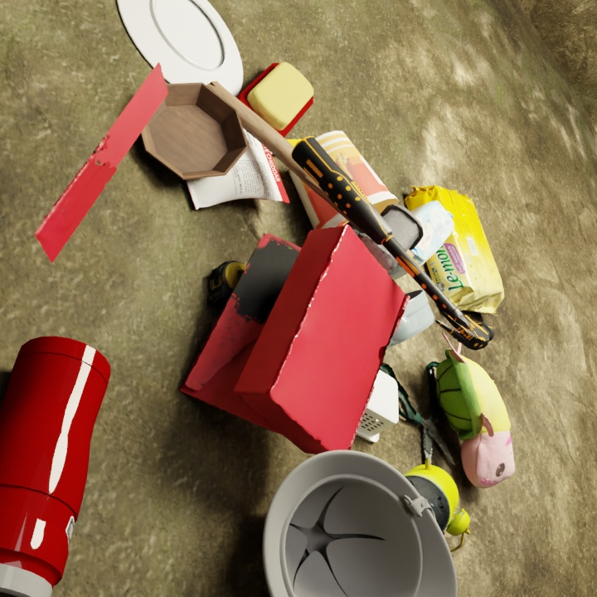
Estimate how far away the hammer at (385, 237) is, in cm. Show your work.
Edges: (296, 143), (485, 346)
Real size parallel to the image plane: about 30.8 cm
Size in the image = sqrt((485 - 296)^2 + (346 - 143)^2) = 277 px
Focal length: about 760 px
Distance from the camera = focal length * real size / size in the image = 760 * 30.8 / 277 = 84.5 cm
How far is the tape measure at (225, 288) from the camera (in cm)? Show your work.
Edges: (236, 261), (209, 308)
Real size parallel to the image plane: about 6.2 cm
Size in the image = sqrt((236 - 209)^2 + (308 - 261)^2) = 54 px
Distance from the camera = focal length * real size / size in the image = 760 * 6.2 / 54 = 87.3 cm
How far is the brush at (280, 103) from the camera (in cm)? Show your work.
Edges: (257, 74), (304, 113)
Real size parallel to the image plane: about 8.6 cm
Size in the image = sqrt((304 - 257)^2 + (113 - 74)^2) = 61 px
Distance from the camera = focal length * real size / size in the image = 760 * 8.6 / 61 = 107.1 cm
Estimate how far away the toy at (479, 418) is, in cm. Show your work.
Edges: (445, 331), (501, 482)
Real size parallel to the image plane: about 23.3 cm
Size in the image = sqrt((501 - 445)^2 + (482 - 331)^2) = 161 px
Distance from the camera = focal length * real size / size in the image = 760 * 23.3 / 161 = 110.0 cm
